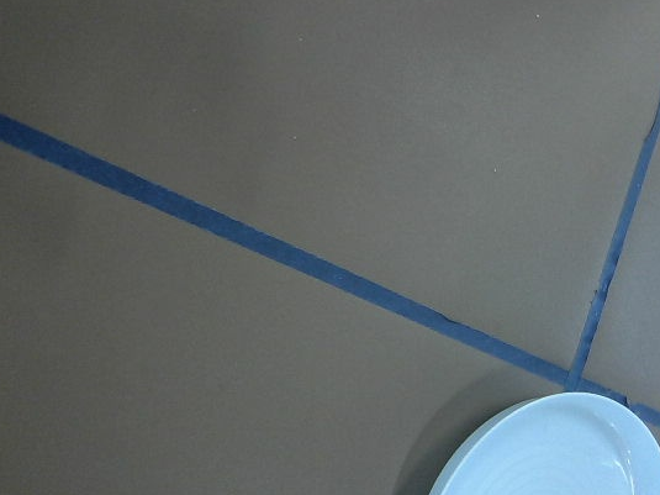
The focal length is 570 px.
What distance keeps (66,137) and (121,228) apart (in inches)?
1.67

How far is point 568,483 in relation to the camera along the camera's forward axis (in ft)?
1.088

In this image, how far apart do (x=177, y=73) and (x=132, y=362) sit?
12.6cm

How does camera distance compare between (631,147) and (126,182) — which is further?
(631,147)

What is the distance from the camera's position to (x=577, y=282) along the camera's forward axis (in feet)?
1.108

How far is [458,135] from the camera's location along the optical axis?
11.94 inches

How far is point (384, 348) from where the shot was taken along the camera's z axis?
293mm

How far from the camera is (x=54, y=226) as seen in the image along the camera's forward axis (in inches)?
9.33

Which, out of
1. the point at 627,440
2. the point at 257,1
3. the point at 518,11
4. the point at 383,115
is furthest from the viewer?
the point at 627,440

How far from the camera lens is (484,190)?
1.021 feet

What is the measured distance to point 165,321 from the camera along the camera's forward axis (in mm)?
254

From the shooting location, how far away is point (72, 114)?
23.7 cm

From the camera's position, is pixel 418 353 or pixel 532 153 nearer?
pixel 418 353

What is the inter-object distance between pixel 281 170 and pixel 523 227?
0.476 ft

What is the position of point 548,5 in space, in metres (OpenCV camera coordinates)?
(0.125, -0.139, 0.322)

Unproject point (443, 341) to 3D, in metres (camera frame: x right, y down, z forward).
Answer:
(0.061, 0.050, 0.305)

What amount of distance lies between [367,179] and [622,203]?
175 millimetres

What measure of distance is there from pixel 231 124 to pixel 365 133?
6.7 centimetres

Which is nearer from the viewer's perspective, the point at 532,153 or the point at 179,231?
the point at 179,231

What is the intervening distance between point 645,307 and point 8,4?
37.9cm

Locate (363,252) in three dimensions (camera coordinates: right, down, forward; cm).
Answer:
(1.7, 0.2, 28.6)

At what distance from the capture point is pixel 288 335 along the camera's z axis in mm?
274

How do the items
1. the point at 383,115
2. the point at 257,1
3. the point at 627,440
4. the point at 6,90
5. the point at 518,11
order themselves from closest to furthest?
the point at 6,90 → the point at 257,1 → the point at 383,115 → the point at 518,11 → the point at 627,440
